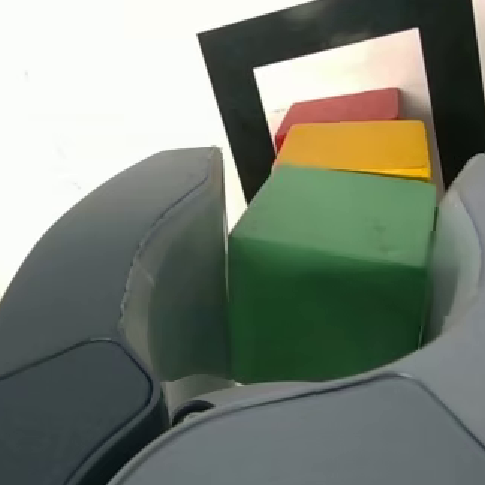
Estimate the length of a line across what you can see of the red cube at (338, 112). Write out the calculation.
Real size ≈ 4.6 cm
Edges: (277, 129), (401, 96)
Size in the image = √((401 − 277)² + (129 − 96)²) = 128 px
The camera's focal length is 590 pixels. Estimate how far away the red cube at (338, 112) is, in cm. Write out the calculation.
Depth = focal length × real size ÷ size in the image = 590 × 4.6 ÷ 128 = 21.2 cm
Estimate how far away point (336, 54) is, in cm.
21.7
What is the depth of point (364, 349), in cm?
11.3
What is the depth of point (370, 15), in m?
0.208
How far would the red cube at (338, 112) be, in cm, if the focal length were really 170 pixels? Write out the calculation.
Depth = focal length × real size ÷ size in the image = 170 × 4.6 ÷ 128 = 6.1 cm
